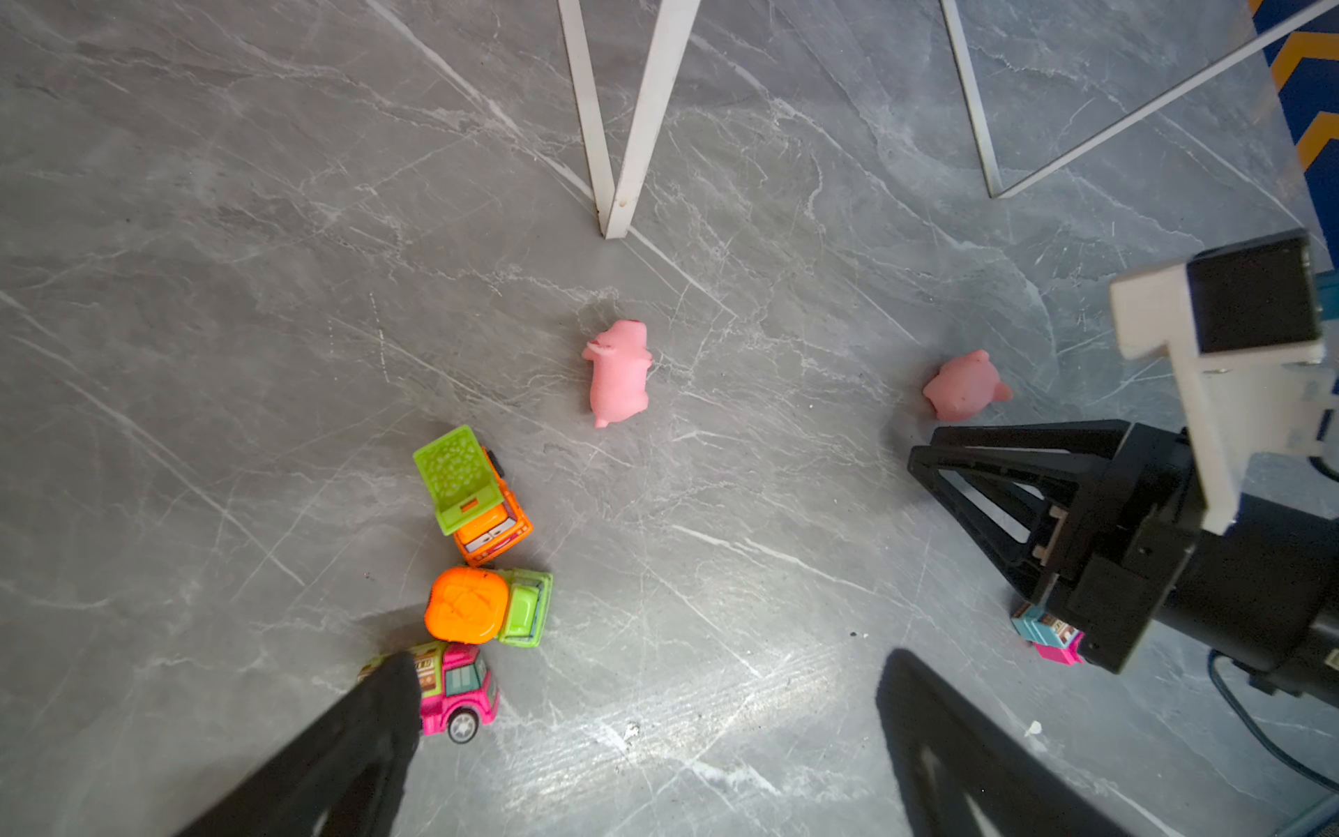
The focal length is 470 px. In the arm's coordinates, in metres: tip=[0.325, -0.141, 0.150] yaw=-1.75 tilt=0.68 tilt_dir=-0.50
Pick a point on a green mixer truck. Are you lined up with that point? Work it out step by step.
Green mixer truck: pixel (487, 605)
Where the gripper would land, going straight down: (576, 576)
Gap right in the image ≈ -0.038 m
Gap up in the image ≈ -0.004 m
Image right, in the arm's axes = (cos(yaw), sin(yaw)) = (cos(-1.75), sin(-1.75)) = (-0.178, -0.984)
Image up, in the arm's axes = (-sin(yaw), cos(yaw)) = (0.984, -0.178)
Move = gap right × image right + gap up × image up = -0.038 × (-0.178, -0.984) + (-0.004) × (0.984, -0.178) = (0.003, 0.038) m
New position = tip + move = (0.325, -0.141) + (0.003, 0.038) = (0.328, -0.103) m
Length of the move = √(0.003² + 0.038²) = 0.038 m
Lined up (within 0.02 m)? 0.038 ≥ 0.02, so no
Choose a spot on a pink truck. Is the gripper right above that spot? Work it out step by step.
Pink truck: pixel (452, 685)
Where the gripper would land, going straight down: (576, 576)
Gap right in the image ≈ -0.050 m
Gap up in the image ≈ -0.033 m
Image right, in the arm's axes = (cos(yaw), sin(yaw)) = (cos(-1.75), sin(-1.75)) = (-0.178, -0.984)
Image up, in the arm's axes = (-sin(yaw), cos(yaw)) = (0.984, -0.178)
Move = gap right × image right + gap up × image up = -0.050 × (-0.178, -0.984) + (-0.033) × (0.984, -0.178) = (-0.024, 0.055) m
New position = tip + move = (0.325, -0.141) + (-0.024, 0.055) = (0.301, -0.086) m
Length of the move = √((-0.024)² + 0.055²) = 0.060 m
Lined up (within 0.02 m)? 0.060 ≥ 0.02, so no
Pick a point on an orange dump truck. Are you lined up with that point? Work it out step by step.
Orange dump truck: pixel (471, 492)
Where the gripper would land, going straight down: (576, 576)
Gap right in the image ≈ -0.047 m
Gap up in the image ≈ 0.036 m
Image right, in the arm's axes = (cos(yaw), sin(yaw)) = (cos(-1.75), sin(-1.75)) = (-0.178, -0.984)
Image up, in the arm's axes = (-sin(yaw), cos(yaw)) = (0.984, -0.178)
Move = gap right × image right + gap up × image up = -0.047 × (-0.178, -0.984) + 0.036 × (0.984, -0.178) = (0.044, 0.040) m
New position = tip + move = (0.325, -0.141) + (0.044, 0.040) = (0.369, -0.101) m
Length of the move = √(0.044² + 0.040²) = 0.059 m
Lined up (within 0.02 m)? 0.059 ≥ 0.02, so no
